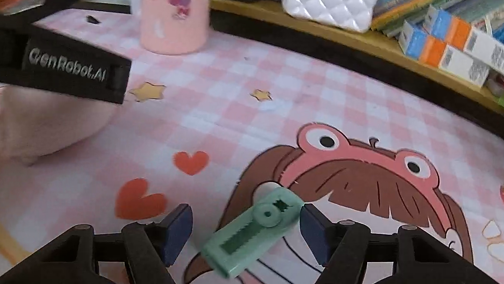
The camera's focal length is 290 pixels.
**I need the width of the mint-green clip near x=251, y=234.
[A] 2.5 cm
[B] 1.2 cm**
[A]

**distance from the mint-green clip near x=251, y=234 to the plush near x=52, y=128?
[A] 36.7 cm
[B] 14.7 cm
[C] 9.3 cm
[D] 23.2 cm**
[B]

